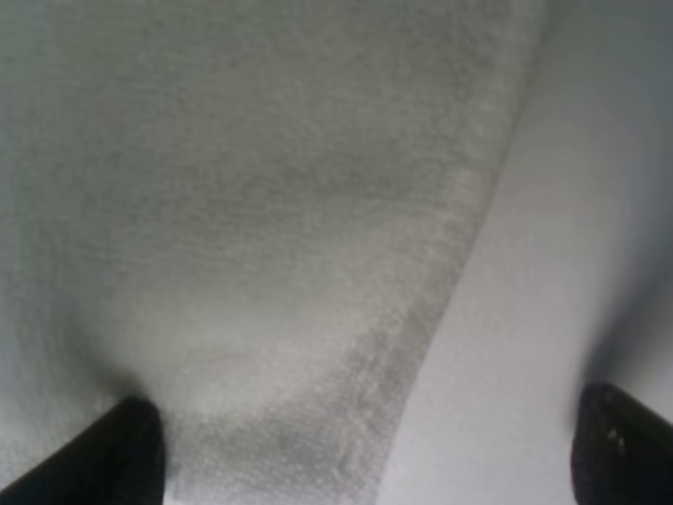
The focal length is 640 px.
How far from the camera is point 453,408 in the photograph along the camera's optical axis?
0.115 m

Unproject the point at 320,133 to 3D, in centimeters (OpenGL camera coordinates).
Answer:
(-0.2, 1.7, -9.3)

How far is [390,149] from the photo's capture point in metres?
0.094

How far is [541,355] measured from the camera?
11.0cm

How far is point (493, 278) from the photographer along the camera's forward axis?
0.340 ft

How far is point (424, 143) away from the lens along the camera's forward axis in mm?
94

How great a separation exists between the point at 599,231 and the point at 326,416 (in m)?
0.056

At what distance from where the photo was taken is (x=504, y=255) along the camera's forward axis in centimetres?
10.2

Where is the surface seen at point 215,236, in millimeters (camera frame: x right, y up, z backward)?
(-19, 2, -100)

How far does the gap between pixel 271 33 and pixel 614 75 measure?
4.7 centimetres

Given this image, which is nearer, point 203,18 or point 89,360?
point 203,18

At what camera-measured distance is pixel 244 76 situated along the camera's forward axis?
8.9cm

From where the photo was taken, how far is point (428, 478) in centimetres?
12.2

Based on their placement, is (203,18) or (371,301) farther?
(371,301)

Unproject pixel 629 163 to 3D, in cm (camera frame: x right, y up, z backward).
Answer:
(4.3, 1.3, -9.5)

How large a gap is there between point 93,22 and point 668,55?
0.255 feet

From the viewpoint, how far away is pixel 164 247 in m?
0.101

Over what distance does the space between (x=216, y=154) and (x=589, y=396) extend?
71 millimetres

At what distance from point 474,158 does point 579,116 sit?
0.051 feet

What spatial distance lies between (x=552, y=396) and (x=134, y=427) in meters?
0.071
